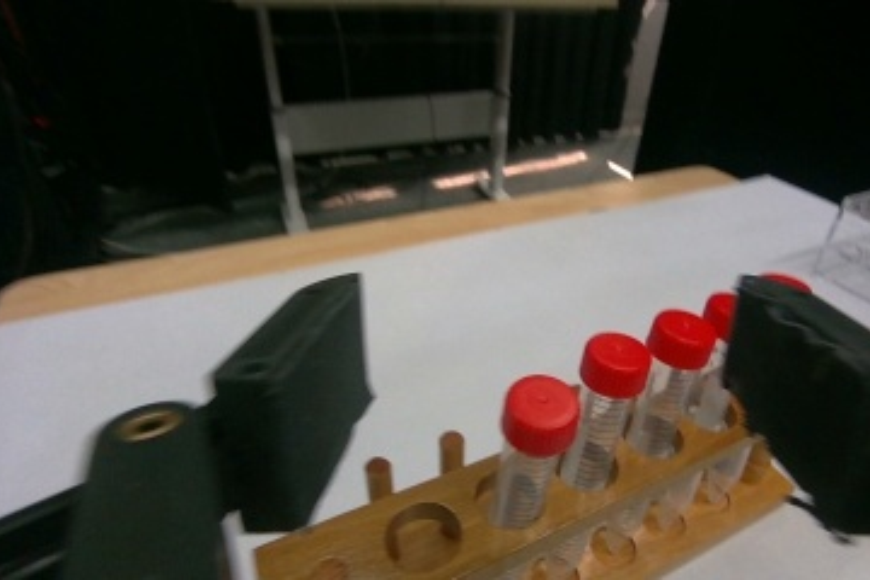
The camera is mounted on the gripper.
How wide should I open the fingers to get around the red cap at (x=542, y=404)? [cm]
2 cm
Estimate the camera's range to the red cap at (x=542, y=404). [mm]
135 mm
